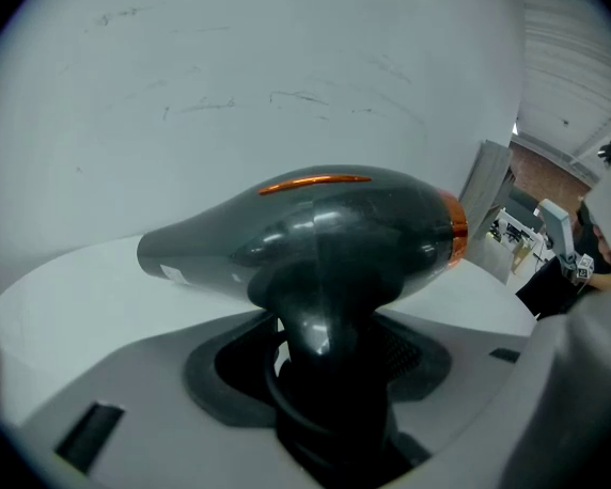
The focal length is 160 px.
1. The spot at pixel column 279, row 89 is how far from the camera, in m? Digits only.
0.151
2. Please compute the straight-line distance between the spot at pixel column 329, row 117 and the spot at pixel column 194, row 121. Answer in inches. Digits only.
7.2
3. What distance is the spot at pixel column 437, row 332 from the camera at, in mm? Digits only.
59
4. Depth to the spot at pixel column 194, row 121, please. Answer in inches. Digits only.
5.5
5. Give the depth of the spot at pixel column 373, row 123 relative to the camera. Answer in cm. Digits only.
22.1
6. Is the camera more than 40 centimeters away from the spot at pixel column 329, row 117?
nope
